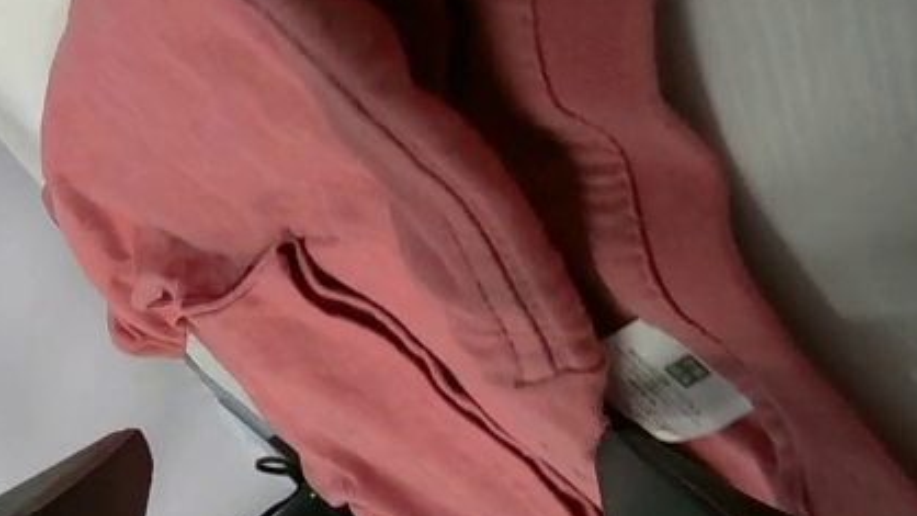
Input: quick one: does the white sewn-in label move right or left to get to the cloth at 367,148?
Output: left
Input: If the white sewn-in label were slid to the cloth at 367,148, which way would it move in the image, down or up?
Output: up
